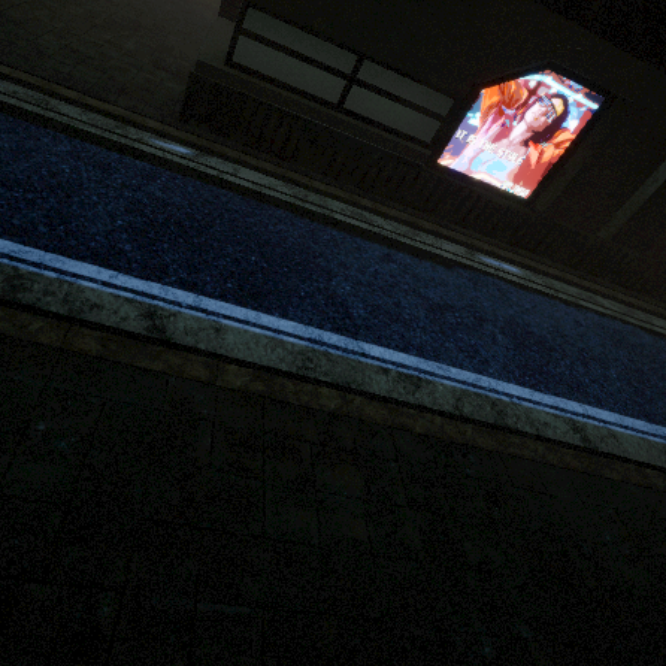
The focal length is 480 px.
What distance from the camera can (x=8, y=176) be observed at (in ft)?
15.2

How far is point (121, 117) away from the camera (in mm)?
6703

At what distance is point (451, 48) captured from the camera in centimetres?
722

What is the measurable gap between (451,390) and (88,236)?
13.7 feet

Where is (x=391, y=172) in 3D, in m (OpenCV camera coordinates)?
(1.02, -2.85, 8.43)

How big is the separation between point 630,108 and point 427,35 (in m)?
3.72

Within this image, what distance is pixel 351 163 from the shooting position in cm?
822

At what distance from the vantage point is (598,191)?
9213 millimetres

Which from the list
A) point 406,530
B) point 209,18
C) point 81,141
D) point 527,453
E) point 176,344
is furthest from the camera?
point 209,18

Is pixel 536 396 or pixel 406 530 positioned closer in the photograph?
pixel 406 530

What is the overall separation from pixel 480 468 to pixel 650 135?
722 centimetres

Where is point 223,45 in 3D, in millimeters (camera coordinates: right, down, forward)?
(-1955, -5132, 8035)

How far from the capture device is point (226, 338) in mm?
4438

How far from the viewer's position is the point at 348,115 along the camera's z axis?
796 centimetres

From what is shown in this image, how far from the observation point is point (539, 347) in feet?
23.6

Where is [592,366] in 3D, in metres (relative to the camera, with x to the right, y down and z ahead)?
(3.75, 0.46, 7.49)

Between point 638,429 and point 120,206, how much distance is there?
7023 millimetres

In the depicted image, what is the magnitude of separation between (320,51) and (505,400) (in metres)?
5.84

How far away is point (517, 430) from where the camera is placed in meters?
5.54

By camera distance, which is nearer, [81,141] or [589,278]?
[81,141]

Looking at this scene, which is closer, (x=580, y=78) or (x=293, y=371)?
(x=293, y=371)

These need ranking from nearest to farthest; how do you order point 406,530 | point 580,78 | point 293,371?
point 406,530 < point 293,371 < point 580,78

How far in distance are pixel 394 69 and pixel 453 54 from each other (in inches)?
34.9
